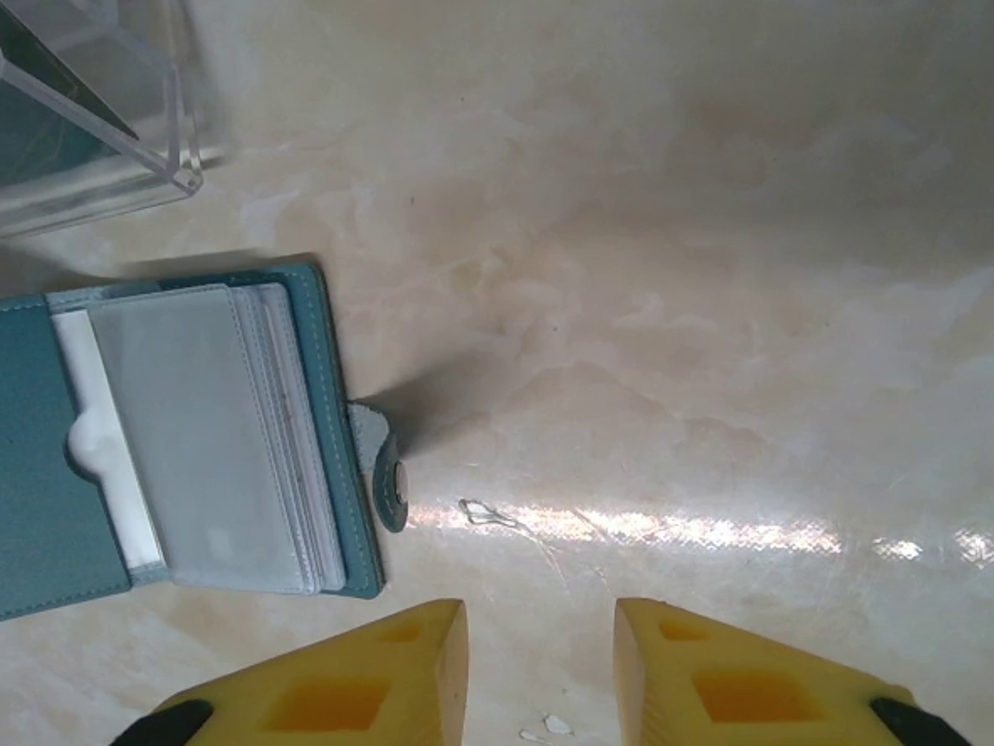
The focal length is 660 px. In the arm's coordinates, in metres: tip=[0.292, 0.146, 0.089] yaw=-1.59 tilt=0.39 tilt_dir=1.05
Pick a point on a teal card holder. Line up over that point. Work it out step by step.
Teal card holder: pixel (34, 474)
Where the gripper would land: (647, 439)
Gap right in the image ≈ -0.194 m
Gap up in the image ≈ -0.027 m
Image right, in the arm's axes = (cos(yaw), sin(yaw)) = (cos(-1.59), sin(-1.59)) = (-0.019, -1.000)
Image up, in the arm's axes = (-sin(yaw), cos(yaw)) = (1.000, -0.019)
Move = gap right × image right + gap up × image up = -0.194 × (-0.019, -1.000) + (-0.027) × (1.000, -0.019) = (-0.023, 0.195) m
Goal = tip + move = (0.292, 0.146) + (-0.023, 0.195) = (0.269, 0.341) m
Distance to move = √((-0.023)² + 0.195²) = 0.196 m
Lined up before the move (within 0.02 m)? 0.196 ≥ 0.02, so no
